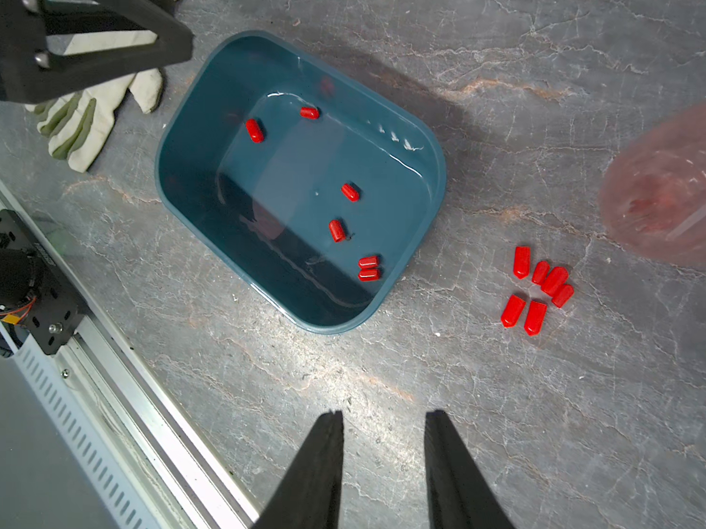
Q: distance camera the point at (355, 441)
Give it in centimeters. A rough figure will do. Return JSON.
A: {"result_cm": 29}
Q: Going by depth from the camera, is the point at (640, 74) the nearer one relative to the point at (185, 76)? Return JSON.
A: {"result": true}
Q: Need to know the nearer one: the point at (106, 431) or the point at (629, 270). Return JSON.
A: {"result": "point at (629, 270)"}
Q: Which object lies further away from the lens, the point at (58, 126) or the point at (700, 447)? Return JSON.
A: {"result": "point at (58, 126)"}
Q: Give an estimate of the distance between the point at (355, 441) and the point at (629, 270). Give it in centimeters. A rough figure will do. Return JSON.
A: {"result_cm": 25}
